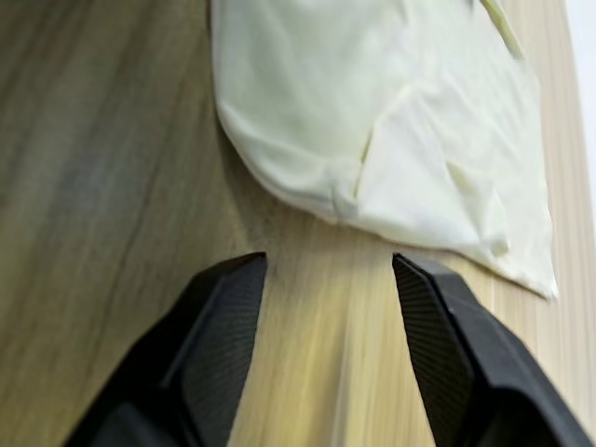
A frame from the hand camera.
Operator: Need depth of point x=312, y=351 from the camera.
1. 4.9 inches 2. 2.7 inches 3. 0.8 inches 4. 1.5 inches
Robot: 1
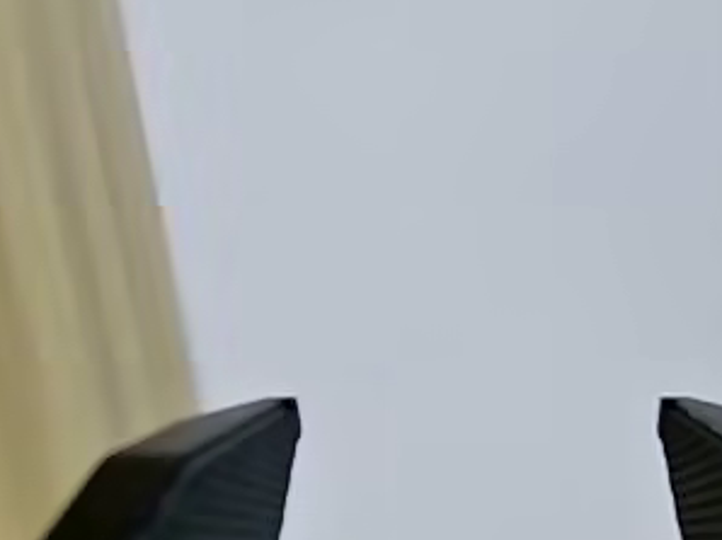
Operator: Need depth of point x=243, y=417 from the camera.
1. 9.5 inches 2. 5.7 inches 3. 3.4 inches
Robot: 3
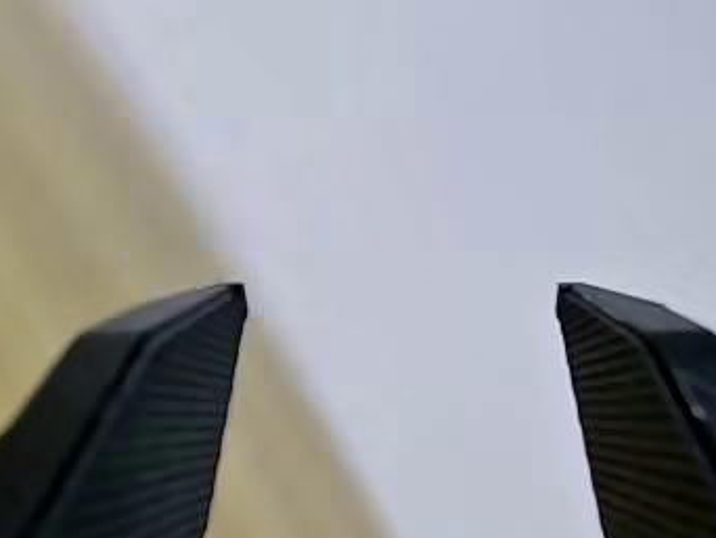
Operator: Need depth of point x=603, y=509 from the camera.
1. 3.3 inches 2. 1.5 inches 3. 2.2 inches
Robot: 1
